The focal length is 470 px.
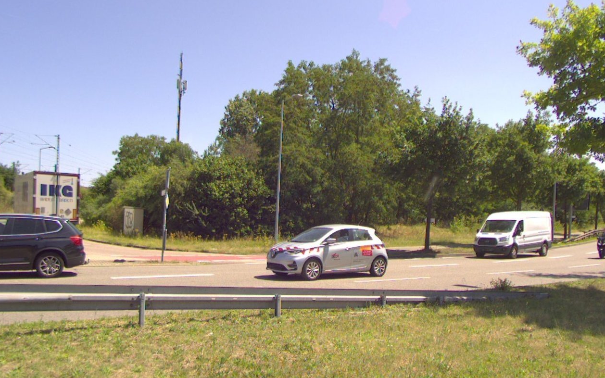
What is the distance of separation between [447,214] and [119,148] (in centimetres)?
3472

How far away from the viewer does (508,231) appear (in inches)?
1020

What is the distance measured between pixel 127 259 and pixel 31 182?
14.0 m

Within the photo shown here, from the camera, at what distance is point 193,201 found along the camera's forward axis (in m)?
30.7

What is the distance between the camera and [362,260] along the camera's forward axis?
1455 cm

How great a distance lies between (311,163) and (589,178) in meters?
25.5

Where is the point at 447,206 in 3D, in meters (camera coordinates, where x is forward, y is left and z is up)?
(52.04, -15.47, -1.82)

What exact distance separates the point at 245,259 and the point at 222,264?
7.00 ft

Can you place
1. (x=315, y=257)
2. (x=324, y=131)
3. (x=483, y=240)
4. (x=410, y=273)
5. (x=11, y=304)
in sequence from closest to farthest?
1. (x=11, y=304)
2. (x=315, y=257)
3. (x=410, y=273)
4. (x=483, y=240)
5. (x=324, y=131)

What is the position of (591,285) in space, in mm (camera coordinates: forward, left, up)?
(11543, -6785, -2211)

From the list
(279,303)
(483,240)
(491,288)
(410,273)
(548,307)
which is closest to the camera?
(279,303)

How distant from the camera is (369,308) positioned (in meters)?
7.64

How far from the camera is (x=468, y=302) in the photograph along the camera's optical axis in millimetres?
8534

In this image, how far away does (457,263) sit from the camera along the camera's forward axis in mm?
19238

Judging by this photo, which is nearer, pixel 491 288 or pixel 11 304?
pixel 11 304

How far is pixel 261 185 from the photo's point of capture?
31.7m

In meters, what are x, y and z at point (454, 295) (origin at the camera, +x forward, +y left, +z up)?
(8.87, -2.80, -1.90)

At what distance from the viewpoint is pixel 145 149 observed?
176ft

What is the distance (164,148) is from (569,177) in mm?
34724

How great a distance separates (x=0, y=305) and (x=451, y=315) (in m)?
6.21

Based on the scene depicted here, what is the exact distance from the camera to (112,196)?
1533 inches

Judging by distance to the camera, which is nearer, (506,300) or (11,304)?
(11,304)

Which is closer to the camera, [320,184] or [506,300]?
[506,300]
